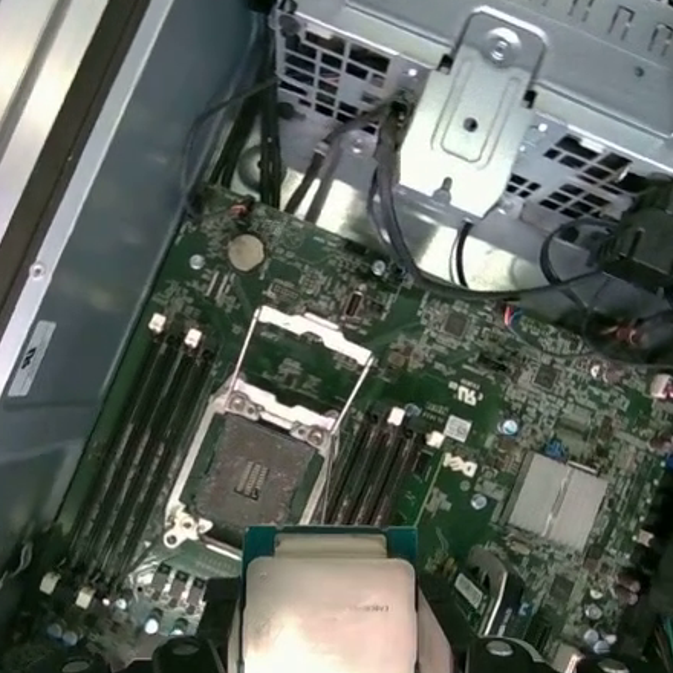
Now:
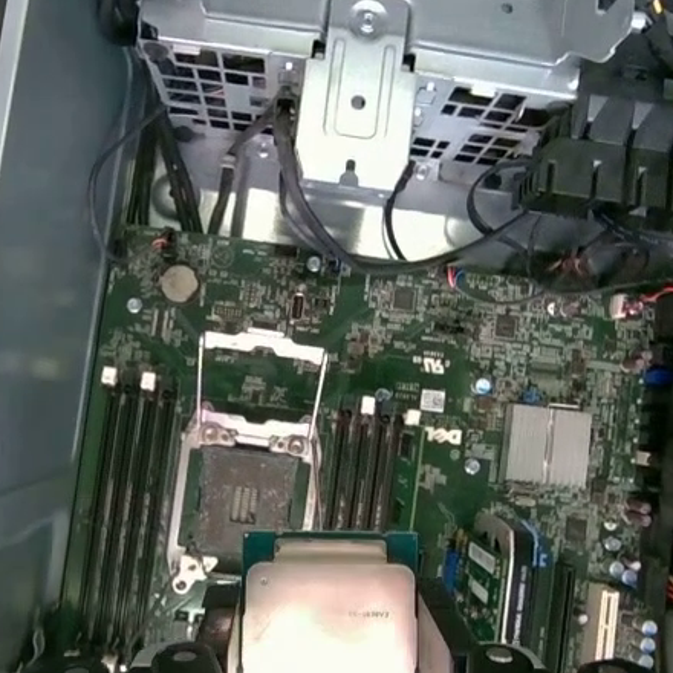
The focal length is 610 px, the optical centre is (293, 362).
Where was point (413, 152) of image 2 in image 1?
[506, 186]
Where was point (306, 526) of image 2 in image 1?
[306, 517]
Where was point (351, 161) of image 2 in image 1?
[448, 179]
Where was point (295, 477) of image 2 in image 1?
[307, 467]
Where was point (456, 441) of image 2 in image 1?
[469, 473]
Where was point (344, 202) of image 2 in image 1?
[420, 216]
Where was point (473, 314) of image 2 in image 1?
[518, 356]
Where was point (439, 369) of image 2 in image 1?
[471, 400]
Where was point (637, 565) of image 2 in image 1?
[612, 638]
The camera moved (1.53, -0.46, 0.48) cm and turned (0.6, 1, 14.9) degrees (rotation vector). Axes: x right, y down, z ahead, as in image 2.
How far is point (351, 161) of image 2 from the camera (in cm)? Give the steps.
In image 1: (448, 179)
Lens distortion: small
Without the rotation = (448, 179) rotated by (-0.6, -1, -14.9) degrees = (385, 154)
Parallax in x = 385 - 351 = 34 px
Pixels from centre = 385 - 293 = 92 px
Depth = (focal length × move right - pixels from centre × move ahead) / parallax = (610 × 1.53 - 92 × 0.48) / 34 = (933.3 - 44.16) / 34 = 889.14 / 34 = 26.2 cm
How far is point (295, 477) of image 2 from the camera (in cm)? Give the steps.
In image 1: (307, 467)
Lens distortion: small
Without the rotation = (307, 467) rotated by (-0.6, -1, -14.9) degrees = (324, 468)
Parallax in x = 324 - 295 = 29 px
Pixels from centre = 324 - 293 = 31 px
Depth = (focal length × move right - pixels from centre × move ahead) / parallax = (610 × 1.53 - 31 × 0.48) / 29 = (933.3 - 14.88) / 29 = 918.42 / 29 = 31.7 cm
